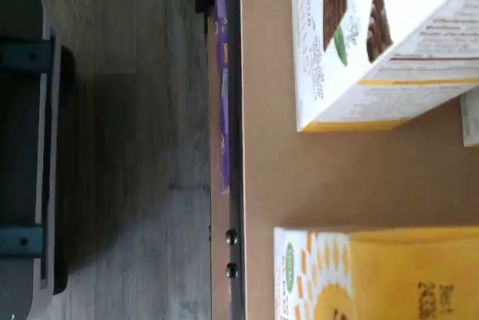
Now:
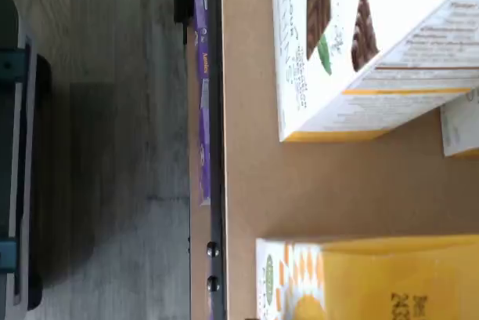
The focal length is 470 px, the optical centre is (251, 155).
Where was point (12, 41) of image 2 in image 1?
[37, 32]
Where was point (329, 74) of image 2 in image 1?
[345, 65]
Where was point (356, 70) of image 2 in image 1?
[371, 61]
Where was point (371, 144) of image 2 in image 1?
[389, 134]
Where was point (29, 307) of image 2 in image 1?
[55, 292]
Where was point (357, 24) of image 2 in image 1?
[372, 15]
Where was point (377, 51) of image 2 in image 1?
[391, 42]
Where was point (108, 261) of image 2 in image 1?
[131, 248]
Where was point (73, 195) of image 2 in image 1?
[97, 183]
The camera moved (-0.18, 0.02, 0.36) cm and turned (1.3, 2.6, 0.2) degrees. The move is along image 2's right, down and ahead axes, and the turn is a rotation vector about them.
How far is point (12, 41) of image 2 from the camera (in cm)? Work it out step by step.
In image 1: (37, 32)
Lens distortion: small
With the camera's turn undone = (37, 32) rotated by (-1.3, -2.6, -0.2) degrees = (12, 42)
Parallax in y = 42 - 41 = 1 px, too small to triangulate
Depth: about 63.2 cm
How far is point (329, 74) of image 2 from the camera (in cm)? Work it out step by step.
In image 1: (345, 65)
Lens distortion: small
With the camera's turn undone = (345, 65) rotated by (-1.3, -2.6, -0.2) degrees = (322, 76)
Parallax in x = 322 - 329 = -7 px, too small to triangulate
Depth: about 16.6 cm
